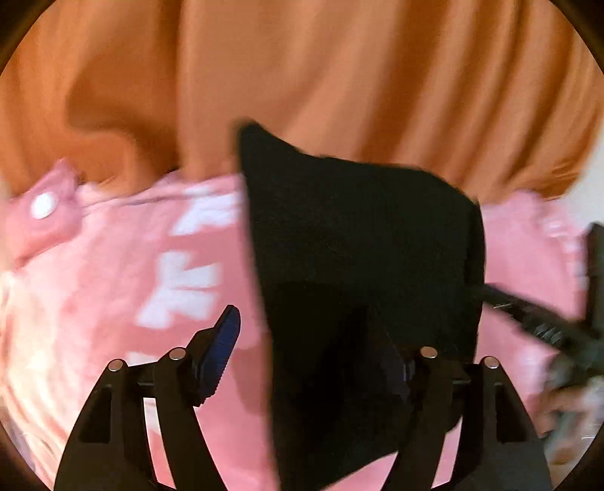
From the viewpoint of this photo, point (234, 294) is 0.266 m away.
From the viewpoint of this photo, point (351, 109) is 0.302 m away.
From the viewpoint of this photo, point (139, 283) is 0.260 m away.
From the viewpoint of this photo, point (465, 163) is 0.361 m away.
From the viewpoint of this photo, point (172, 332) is 0.220 m away.
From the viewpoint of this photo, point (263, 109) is 0.285 m away.
